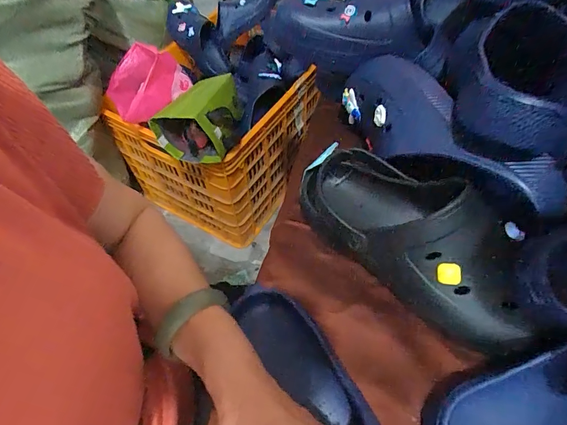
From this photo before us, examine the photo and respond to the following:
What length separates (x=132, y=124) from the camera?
84.8 cm

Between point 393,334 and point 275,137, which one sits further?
point 275,137

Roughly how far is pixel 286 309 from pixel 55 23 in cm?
78.8

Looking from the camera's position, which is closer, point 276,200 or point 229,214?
point 229,214

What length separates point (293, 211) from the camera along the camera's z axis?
17.29 inches

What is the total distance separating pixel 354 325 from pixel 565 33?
40.1 centimetres

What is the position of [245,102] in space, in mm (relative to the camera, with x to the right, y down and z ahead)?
(-115, -324, 1041)

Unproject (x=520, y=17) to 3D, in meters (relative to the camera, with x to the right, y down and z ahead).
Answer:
(0.250, -0.207, 0.396)

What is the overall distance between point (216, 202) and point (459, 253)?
72.3 centimetres

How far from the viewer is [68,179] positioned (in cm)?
24.6

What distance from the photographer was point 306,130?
3.605 feet

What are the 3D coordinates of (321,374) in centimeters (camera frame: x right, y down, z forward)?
(3.0, 13.4, 29.7)

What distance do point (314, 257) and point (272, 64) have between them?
0.80 meters

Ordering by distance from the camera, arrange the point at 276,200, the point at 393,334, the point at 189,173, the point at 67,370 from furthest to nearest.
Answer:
1. the point at 276,200
2. the point at 189,173
3. the point at 393,334
4. the point at 67,370

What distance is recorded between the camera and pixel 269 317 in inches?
12.88

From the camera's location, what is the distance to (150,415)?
0.997 ft

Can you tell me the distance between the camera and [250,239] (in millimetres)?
1107

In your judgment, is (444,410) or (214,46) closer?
(444,410)

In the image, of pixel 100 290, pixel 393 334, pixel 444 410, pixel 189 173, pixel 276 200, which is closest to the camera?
pixel 100 290

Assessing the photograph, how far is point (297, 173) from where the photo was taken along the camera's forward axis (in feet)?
3.85

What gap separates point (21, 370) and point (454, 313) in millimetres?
322

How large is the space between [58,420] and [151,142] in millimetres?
804

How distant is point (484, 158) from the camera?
33.6cm
